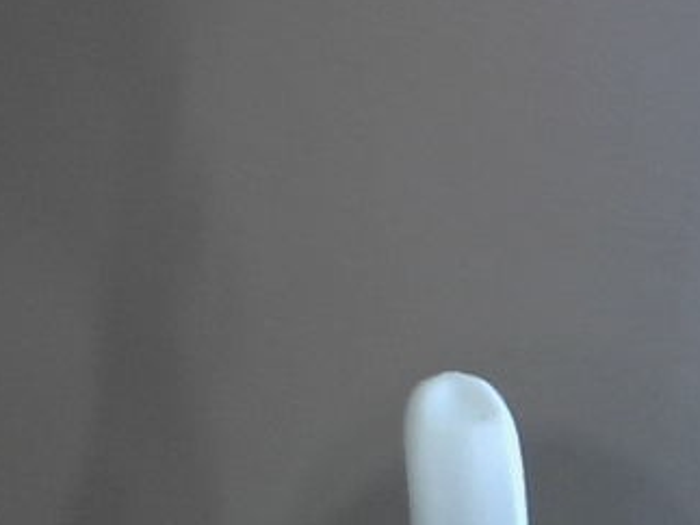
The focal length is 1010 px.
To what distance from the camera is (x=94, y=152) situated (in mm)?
242

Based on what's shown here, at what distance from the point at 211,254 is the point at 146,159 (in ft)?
0.092

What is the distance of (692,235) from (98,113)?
160 mm

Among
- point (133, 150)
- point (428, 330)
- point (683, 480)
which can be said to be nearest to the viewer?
point (133, 150)

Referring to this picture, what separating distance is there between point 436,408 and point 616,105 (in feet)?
0.471

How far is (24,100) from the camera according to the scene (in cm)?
23.7

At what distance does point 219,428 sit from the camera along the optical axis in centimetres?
25.6

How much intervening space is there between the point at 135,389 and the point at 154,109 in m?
0.068

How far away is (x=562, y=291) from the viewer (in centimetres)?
27.0

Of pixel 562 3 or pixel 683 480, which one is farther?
pixel 683 480

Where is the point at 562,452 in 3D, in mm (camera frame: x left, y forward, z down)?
(-58, 275, 51)

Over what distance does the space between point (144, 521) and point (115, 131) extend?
0.313 feet

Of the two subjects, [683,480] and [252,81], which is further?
[683,480]

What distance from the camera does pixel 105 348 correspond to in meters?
0.248

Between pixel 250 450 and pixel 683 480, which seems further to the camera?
pixel 683 480

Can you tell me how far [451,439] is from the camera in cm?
14.8

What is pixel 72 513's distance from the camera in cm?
25.1

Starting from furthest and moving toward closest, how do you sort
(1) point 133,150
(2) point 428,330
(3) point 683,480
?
(3) point 683,480 > (2) point 428,330 > (1) point 133,150

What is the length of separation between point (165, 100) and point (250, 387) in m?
0.074

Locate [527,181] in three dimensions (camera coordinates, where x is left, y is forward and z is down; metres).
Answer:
(-0.047, 0.264, -0.021)

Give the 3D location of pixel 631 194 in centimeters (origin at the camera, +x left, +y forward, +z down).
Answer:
(-7.7, 27.0, -1.8)

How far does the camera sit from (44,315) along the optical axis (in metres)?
0.244

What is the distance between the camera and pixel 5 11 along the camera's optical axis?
23.4 cm
